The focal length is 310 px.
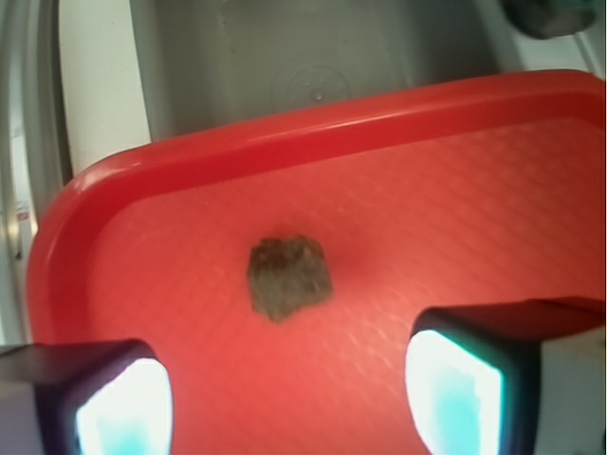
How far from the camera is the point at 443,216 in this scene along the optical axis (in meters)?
0.13

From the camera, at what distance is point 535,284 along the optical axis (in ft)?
0.41

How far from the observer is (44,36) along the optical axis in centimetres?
14.4

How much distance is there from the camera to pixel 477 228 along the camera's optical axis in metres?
0.13

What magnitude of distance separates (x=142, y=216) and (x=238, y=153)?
51 millimetres

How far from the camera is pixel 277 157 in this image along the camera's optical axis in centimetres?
13.0

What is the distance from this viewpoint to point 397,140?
13.0 centimetres

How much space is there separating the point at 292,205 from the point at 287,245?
0.03 meters

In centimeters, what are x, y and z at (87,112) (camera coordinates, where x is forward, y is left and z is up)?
(14.2, 9.5, 5.7)

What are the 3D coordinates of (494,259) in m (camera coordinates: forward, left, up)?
(0.127, -0.086, -0.011)

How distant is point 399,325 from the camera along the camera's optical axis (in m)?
0.13

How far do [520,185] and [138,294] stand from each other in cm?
17.1

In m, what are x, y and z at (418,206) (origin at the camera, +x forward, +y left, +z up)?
(0.130, -0.055, 0.011)

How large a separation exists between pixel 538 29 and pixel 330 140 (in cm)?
11.4

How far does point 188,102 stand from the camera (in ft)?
0.46

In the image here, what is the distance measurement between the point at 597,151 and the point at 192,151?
18.0 cm

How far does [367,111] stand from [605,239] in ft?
0.40

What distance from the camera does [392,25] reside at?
137 mm
